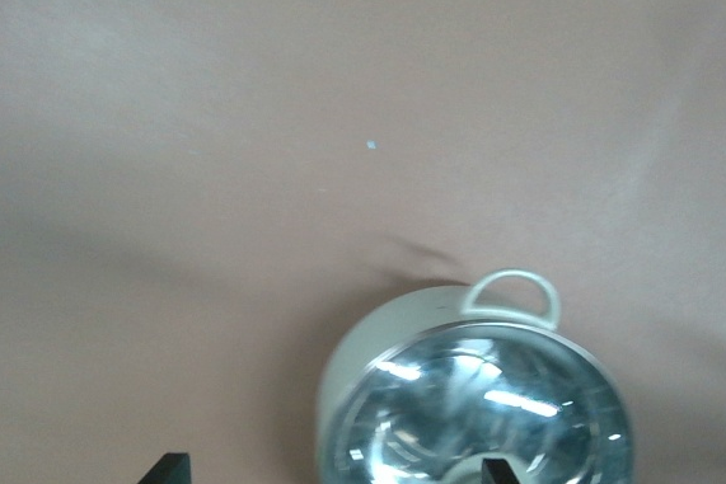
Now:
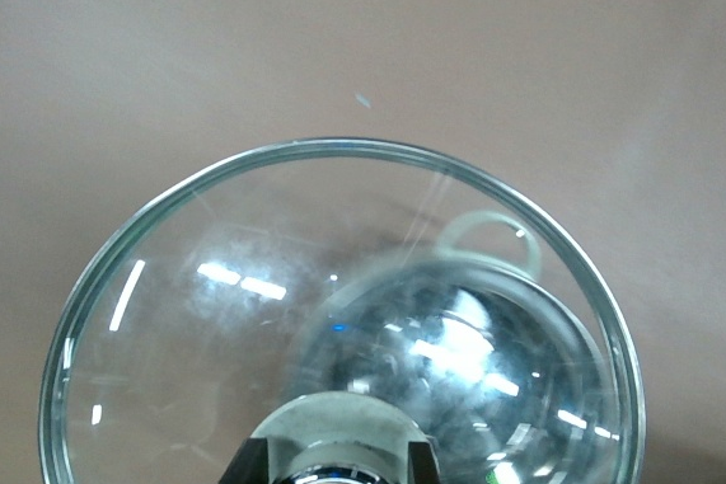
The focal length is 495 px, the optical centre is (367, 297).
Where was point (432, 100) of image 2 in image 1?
[440, 142]
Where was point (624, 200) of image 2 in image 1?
[626, 228]
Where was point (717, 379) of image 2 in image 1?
[714, 388]
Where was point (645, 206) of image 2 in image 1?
[645, 233]
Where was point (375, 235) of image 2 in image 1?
[390, 275]
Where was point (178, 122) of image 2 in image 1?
[188, 175]
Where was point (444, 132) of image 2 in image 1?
[453, 172]
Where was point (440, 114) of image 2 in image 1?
[448, 155]
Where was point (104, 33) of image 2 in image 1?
[107, 89]
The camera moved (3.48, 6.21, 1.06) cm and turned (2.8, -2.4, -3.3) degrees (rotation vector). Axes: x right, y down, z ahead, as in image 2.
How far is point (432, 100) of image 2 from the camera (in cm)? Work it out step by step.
Same point in image 1: (440, 142)
Lens distortion: small
With the camera's turn undone = (440, 142) rotated by (-2.8, 2.4, 3.3) degrees = (468, 172)
Disparity in y = 172 - 100 = 72 px
Pixels from centre = 172 - 297 = -125 px
Depth = (focal length · move down - pixels from centre · move ahead) / disparity = (495 · 6.21 - (-125) · 1.06) / 72 = (3073.95 - (-132.5)) / 72 = 3206.45 / 72 = 44.5 cm
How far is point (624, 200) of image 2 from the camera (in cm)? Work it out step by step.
Same point in image 1: (626, 228)
Lens distortion: small
With the camera's turn undone = (626, 228) rotated by (-2.8, 2.4, 3.3) degrees = (655, 267)
Disparity in y = 267 - 200 = 67 px
Pixels from centre = 267 - 297 = -30 px
Depth = (focal length · move down - pixels from centre · move ahead) / disparity = (495 · 6.21 - (-30) · 1.06) / 67 = (3073.95 - (-31.8)) / 67 = 3105.75 / 67 = 46.4 cm
